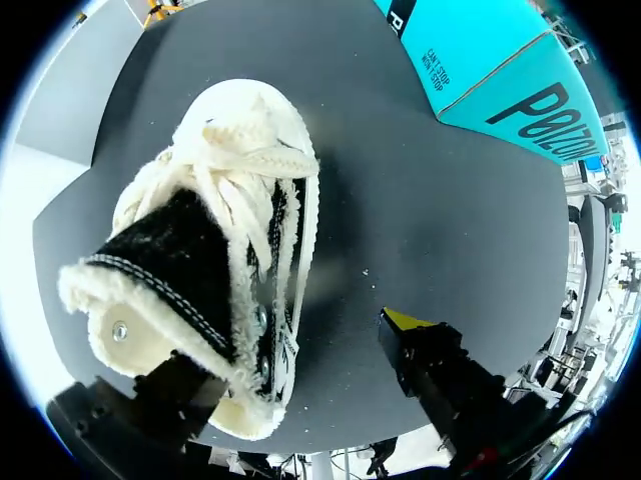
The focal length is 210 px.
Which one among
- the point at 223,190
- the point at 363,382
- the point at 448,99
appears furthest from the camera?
the point at 363,382

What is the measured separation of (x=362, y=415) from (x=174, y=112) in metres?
0.353

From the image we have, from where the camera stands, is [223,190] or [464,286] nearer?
[223,190]

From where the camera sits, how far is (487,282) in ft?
0.546

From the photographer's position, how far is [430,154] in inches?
6.16

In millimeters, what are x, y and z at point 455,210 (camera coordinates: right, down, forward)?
(119, -24, 160)

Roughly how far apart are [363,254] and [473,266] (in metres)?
0.117

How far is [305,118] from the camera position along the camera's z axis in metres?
0.147

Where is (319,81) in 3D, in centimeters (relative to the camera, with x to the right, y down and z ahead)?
(-0.1, -13.7, 14.7)

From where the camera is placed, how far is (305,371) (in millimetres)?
151

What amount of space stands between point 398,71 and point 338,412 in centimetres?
34.6

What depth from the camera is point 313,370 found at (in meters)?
0.151

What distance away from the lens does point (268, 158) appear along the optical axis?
0.265 ft

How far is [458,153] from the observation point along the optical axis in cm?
15.9

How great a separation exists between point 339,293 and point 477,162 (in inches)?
7.41

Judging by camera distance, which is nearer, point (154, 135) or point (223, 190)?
point (223, 190)

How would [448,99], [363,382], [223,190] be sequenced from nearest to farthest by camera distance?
[223,190] → [448,99] → [363,382]

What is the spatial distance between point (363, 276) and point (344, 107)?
0.449ft

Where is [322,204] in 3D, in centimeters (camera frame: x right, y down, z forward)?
(0.0, -2.4, 15.0)

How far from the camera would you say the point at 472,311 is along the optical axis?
6.51 inches

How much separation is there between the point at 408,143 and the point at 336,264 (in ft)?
0.384

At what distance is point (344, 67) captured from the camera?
0.486 ft
